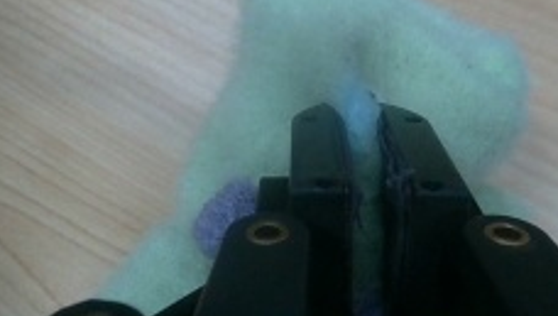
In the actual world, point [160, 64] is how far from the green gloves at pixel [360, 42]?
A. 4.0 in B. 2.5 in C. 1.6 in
A.

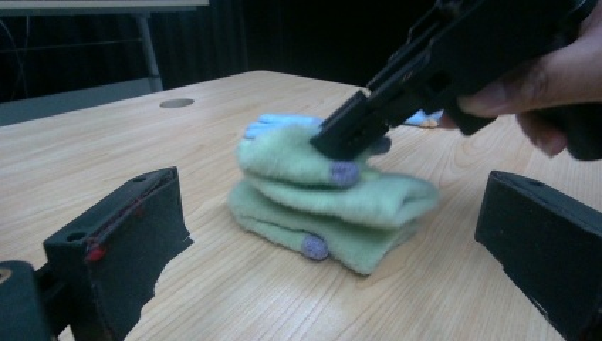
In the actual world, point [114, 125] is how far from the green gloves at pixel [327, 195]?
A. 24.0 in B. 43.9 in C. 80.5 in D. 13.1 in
D.

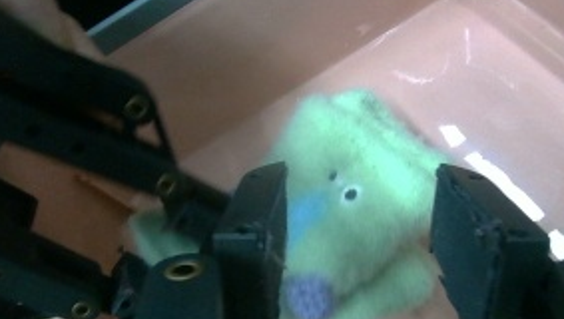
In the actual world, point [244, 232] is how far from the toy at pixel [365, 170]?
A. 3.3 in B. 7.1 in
A.

